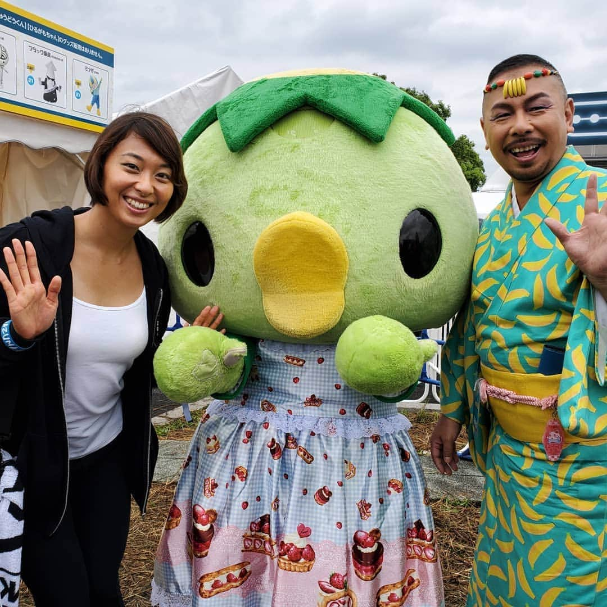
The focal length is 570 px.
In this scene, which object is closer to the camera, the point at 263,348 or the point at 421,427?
the point at 263,348

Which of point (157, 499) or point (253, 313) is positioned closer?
point (253, 313)

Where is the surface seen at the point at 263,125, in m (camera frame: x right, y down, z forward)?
(-0.13, -0.58, 1.86)

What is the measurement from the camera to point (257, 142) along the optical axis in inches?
74.7

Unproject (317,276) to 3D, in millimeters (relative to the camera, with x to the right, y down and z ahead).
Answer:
(42, -82, 1733)

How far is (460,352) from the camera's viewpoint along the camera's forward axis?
2113mm

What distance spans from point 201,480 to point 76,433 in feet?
1.58

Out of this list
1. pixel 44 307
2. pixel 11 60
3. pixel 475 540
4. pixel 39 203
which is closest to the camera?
pixel 44 307

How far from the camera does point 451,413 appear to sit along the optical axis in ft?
7.07

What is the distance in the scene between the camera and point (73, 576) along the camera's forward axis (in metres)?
1.76

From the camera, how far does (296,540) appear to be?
1.87 meters

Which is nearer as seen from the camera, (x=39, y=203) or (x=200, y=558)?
(x=200, y=558)

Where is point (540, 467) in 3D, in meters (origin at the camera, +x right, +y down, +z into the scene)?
(0.69, 0.48, 1.66)

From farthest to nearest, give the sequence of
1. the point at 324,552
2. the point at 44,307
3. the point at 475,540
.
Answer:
the point at 475,540
the point at 324,552
the point at 44,307

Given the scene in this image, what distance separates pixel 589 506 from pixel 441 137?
1339mm

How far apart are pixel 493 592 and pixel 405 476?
44 cm

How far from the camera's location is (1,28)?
4.63 metres

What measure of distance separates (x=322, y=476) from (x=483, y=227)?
40.4 inches

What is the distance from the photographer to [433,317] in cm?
197

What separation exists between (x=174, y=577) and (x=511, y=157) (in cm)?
189

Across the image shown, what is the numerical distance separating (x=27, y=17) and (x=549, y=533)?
5.39m

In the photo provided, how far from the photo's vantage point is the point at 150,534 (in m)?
3.36

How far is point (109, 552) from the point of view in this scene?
1906mm
